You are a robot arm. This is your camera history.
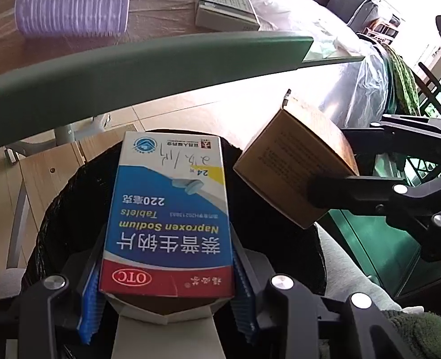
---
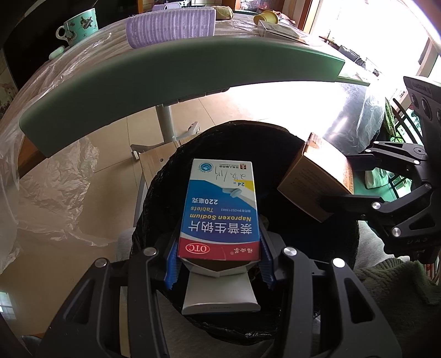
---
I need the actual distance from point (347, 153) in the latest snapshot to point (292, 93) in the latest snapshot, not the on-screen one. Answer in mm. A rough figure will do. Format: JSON {"answer_mm": 1382}
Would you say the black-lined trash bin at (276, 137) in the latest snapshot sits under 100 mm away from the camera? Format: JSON {"answer": false}
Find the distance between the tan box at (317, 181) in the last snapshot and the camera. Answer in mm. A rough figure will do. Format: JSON {"answer_mm": 117}
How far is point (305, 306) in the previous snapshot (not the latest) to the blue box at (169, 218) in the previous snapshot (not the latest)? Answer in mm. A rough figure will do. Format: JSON {"answer_mm": 56}
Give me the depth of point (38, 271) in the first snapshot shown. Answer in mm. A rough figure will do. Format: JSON {"answer_mm": 149}
